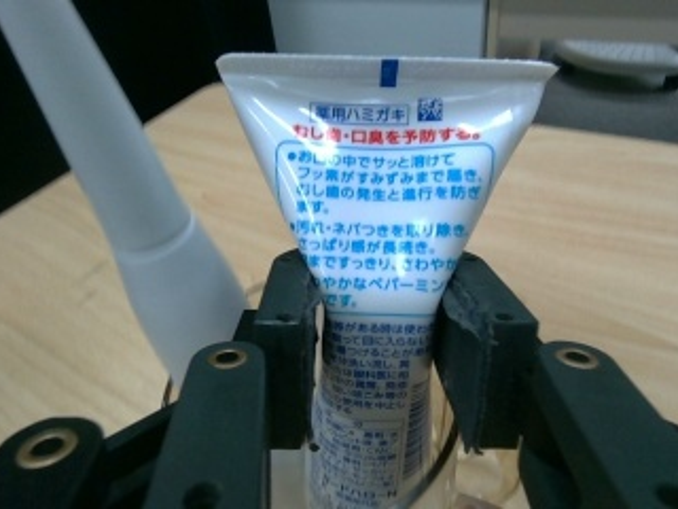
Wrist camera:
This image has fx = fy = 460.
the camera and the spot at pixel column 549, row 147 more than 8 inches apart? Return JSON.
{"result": true}
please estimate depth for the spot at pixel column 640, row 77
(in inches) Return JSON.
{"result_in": 59.5}
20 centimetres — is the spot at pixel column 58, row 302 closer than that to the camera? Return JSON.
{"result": false}
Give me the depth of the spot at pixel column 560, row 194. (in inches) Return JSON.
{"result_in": 12.2}
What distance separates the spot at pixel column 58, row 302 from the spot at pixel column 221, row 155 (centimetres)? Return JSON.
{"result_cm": 18.2}
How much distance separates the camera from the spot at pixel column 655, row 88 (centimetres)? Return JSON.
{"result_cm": 145.7}
